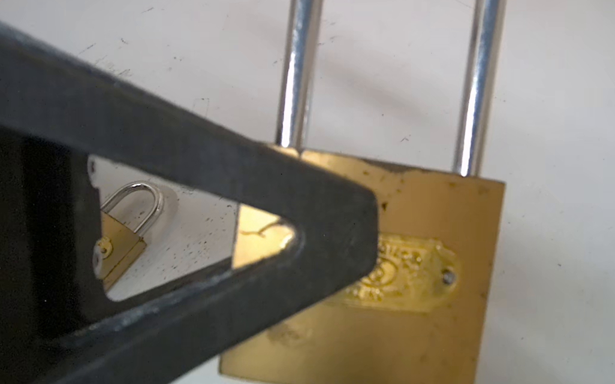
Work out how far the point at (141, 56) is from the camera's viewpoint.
approximately 38.5cm
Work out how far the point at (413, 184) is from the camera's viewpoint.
approximately 8.1cm
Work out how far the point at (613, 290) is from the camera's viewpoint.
approximately 21.6cm
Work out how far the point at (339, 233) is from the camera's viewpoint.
approximately 7.3cm
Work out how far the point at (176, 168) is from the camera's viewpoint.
approximately 6.5cm
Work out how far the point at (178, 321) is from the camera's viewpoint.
approximately 6.8cm
